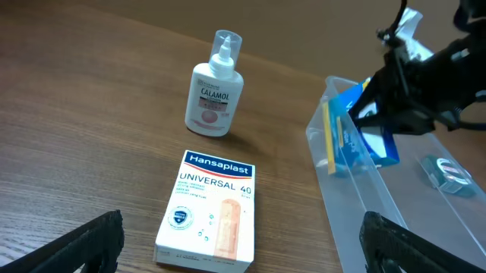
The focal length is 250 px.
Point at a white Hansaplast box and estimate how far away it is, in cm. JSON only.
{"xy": [205, 241], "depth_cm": 20.3}
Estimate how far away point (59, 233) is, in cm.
21.1
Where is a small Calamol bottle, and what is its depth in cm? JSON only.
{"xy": [216, 82], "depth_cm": 28.7}
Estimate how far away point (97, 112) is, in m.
0.33
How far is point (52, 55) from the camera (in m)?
0.38
